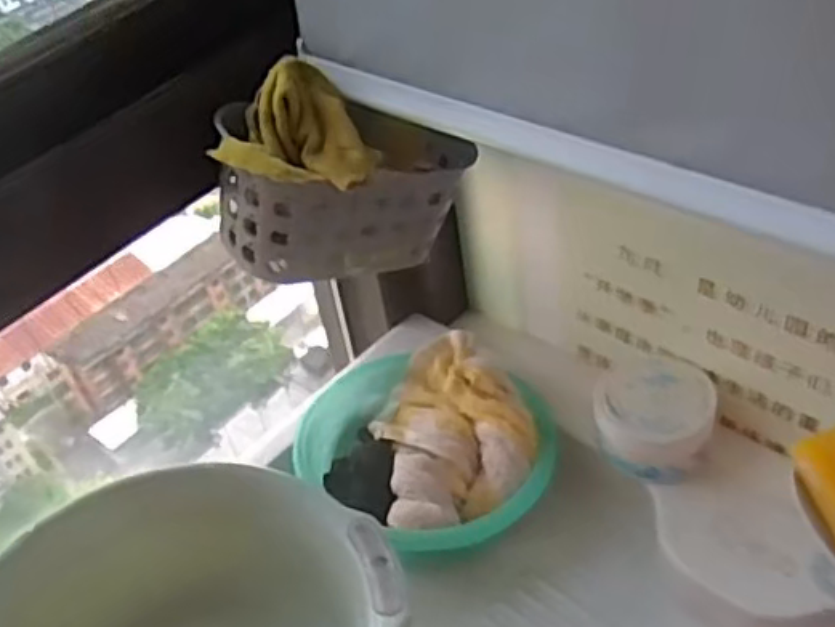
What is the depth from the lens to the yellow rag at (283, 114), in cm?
65.3
